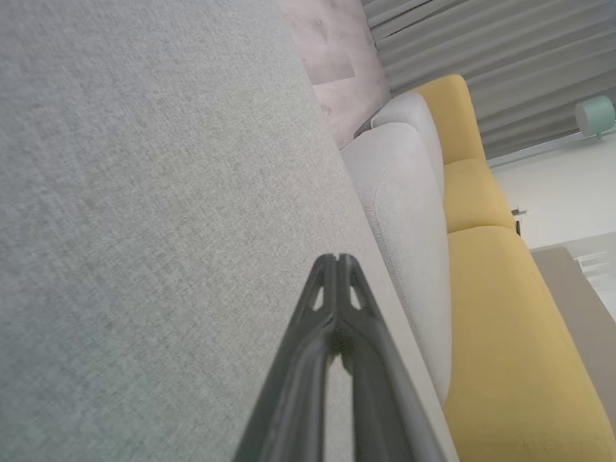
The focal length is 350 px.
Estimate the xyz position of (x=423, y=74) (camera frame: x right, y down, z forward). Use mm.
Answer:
(1117, -1520, 3293)

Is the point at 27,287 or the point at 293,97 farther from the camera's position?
the point at 293,97

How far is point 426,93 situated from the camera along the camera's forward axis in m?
2.625

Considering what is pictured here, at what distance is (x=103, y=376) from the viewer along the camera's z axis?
12.3 cm

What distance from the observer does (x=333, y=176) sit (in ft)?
1.174

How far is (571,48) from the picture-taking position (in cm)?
282.0

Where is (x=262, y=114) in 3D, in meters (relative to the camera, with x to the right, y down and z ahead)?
(-0.033, -0.086, 0.259)

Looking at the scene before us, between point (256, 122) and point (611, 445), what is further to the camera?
point (611, 445)

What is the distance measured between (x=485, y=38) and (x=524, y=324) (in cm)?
302.5

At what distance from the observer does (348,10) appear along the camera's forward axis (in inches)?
100.84

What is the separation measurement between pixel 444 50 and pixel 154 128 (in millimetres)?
3658

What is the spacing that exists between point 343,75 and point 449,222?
1023 mm

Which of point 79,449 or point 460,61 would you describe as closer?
point 79,449

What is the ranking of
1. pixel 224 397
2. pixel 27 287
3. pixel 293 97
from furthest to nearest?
1. pixel 293 97
2. pixel 224 397
3. pixel 27 287

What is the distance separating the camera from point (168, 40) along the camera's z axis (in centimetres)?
19.3

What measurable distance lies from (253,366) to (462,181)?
2.302 metres

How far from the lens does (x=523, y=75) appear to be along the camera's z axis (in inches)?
118.80

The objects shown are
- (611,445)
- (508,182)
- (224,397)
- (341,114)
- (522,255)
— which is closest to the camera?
(224,397)

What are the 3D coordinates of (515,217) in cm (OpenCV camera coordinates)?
(135.3, -9.0, 215.5)

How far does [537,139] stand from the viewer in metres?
3.199

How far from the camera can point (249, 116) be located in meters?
0.241

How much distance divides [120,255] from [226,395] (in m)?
0.079

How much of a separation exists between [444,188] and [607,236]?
90.9 cm
